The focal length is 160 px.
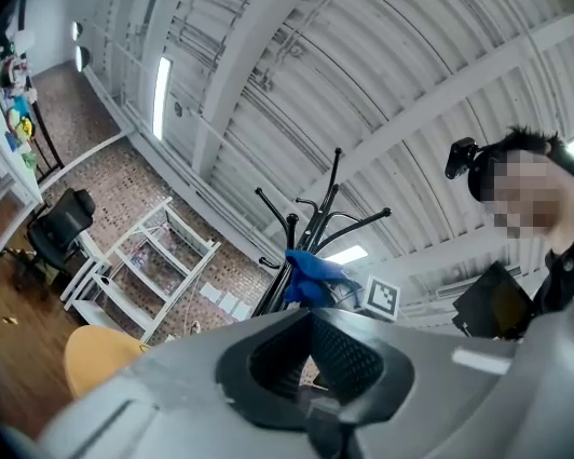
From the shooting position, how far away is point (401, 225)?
1.818 metres

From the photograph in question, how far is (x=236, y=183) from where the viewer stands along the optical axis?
2.809 m

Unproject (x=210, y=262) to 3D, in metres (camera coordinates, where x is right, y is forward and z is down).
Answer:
(-1.317, 2.710, 0.572)

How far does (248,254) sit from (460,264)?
11.938ft

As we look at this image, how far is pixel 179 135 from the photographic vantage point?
251.6 cm

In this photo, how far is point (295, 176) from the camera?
215.8cm

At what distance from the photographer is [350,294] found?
0.241m

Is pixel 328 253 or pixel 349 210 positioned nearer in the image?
pixel 349 210

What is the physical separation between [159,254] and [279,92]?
9.221ft

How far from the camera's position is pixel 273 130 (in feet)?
6.051

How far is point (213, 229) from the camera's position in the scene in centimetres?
292.9

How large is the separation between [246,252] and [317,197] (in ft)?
6.063

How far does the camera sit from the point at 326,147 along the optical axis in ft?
5.546

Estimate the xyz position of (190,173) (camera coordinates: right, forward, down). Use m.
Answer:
(-1.666, 2.556, -0.942)

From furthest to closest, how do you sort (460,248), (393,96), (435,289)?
(435,289), (460,248), (393,96)

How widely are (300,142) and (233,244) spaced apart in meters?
2.150

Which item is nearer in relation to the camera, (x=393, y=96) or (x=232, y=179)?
(x=393, y=96)

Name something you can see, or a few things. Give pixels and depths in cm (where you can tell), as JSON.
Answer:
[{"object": "blue cloth", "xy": [309, 273], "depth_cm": 27.8}, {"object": "black office chair", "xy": [60, 228]}, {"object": "round yellow table", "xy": [92, 355]}, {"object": "black metal coat rack", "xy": [304, 228]}]
